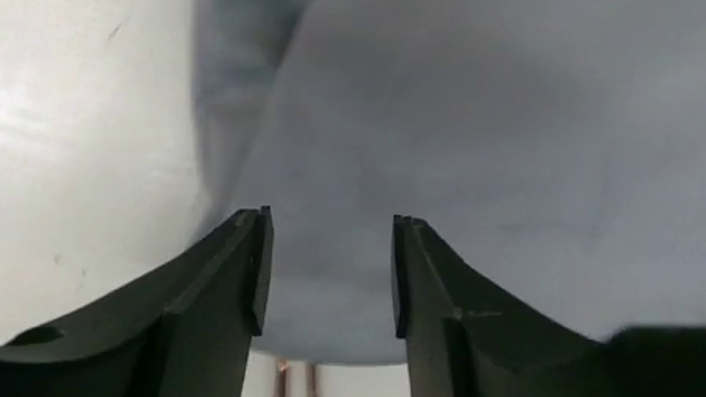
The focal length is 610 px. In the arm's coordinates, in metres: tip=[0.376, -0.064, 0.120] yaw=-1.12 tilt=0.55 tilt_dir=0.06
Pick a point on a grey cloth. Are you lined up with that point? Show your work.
Grey cloth: at (532, 16)
Going straight down, the gripper lands at: (281, 109)
Gap right in the picture ≈ 0.098 m
Gap up in the picture ≈ 0.034 m
Picture right, in the arm's axes = (cos(yaw), sin(yaw)) = (cos(-1.12), sin(-1.12)) = (0.436, -0.900)
Picture up, in the arm's axes = (-sin(yaw), cos(yaw)) = (0.900, 0.436)
Move = gap right × picture right + gap up × picture up = 0.098 × (0.436, -0.900) + 0.034 × (0.900, 0.436) = (0.073, -0.073) m
New position = tip + move = (0.376, -0.064) + (0.073, -0.073) = (0.449, -0.137) m
Length of the move = √(0.073² + (-0.073)²) = 0.103 m
Lined up (within 0.02 m)? 0.103 ≥ 0.02, so no
